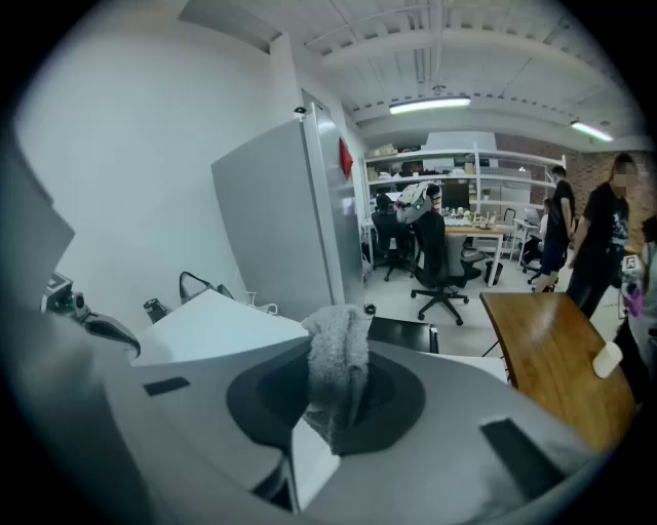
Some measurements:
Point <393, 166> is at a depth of 2703 mm.
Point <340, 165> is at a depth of 555 mm.
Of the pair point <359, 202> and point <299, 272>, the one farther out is point <359, 202>.
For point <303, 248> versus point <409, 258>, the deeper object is point <409, 258>.
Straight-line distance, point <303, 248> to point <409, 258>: 2100 mm.
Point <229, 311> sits 315 mm from the camera.
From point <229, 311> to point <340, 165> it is 612 mm.
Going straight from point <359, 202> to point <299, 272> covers 2396 mm.
